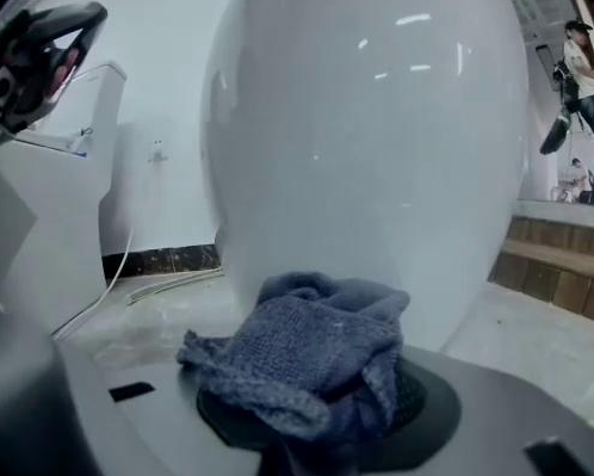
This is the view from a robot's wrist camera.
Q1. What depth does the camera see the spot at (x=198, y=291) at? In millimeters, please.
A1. The depth is 467 mm.

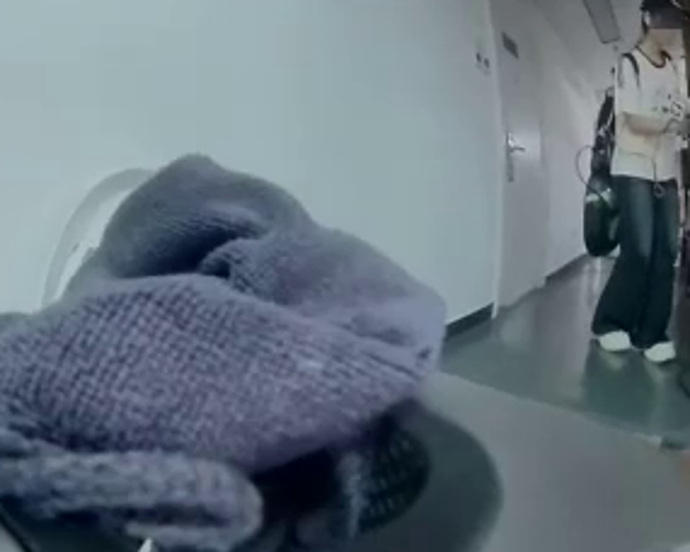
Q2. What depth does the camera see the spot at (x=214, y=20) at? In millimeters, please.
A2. The depth is 752 mm.

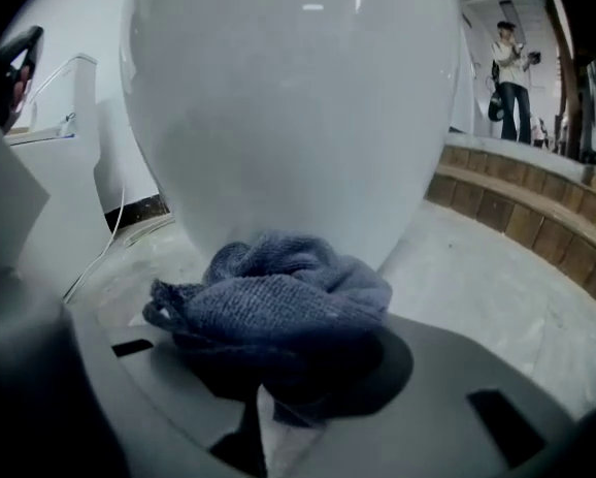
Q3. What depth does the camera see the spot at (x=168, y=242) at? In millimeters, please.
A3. The depth is 371 mm.

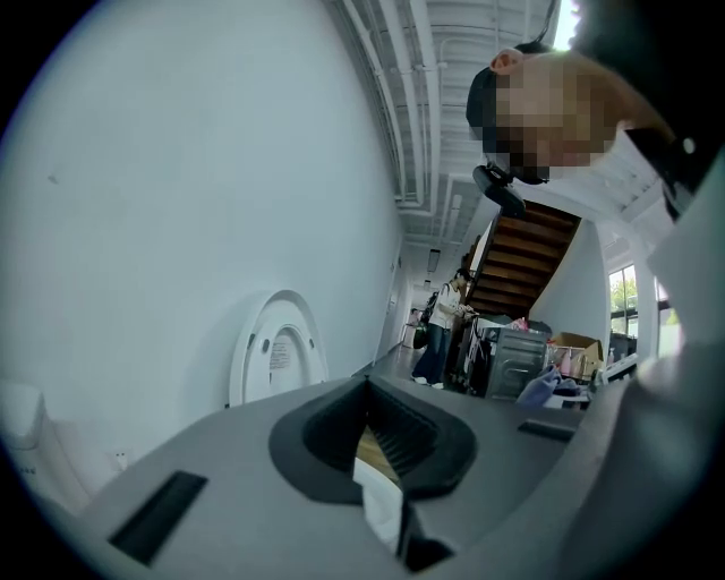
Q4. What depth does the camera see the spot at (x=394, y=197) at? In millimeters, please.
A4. The depth is 1938 mm.

